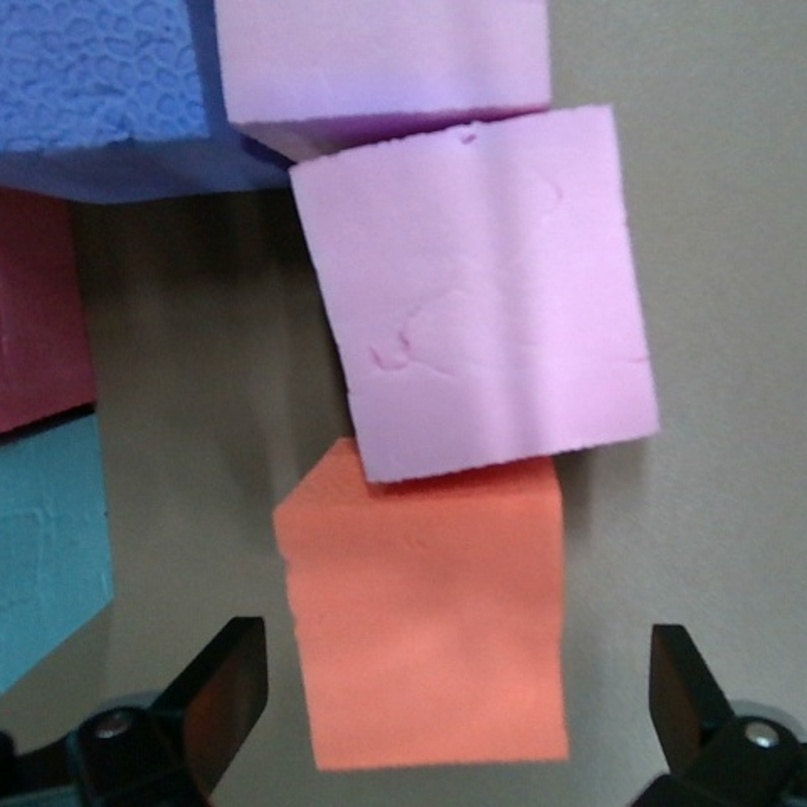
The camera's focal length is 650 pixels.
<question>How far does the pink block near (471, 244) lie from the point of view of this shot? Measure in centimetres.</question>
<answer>The camera sees the pink block near (471, 244) at a depth of 11.9 centimetres.</answer>
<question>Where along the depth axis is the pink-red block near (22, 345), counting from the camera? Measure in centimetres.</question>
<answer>The camera sees the pink-red block near (22, 345) at a depth of 15.7 centimetres.</answer>
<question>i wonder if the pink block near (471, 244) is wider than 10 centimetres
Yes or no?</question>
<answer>no</answer>
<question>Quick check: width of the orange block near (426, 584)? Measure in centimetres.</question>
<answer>The real-world width of the orange block near (426, 584) is close to 5.4 centimetres.</answer>
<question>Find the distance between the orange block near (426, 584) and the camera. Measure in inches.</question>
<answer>The z-distance from the camera to the orange block near (426, 584) is 5.1 inches.</answer>
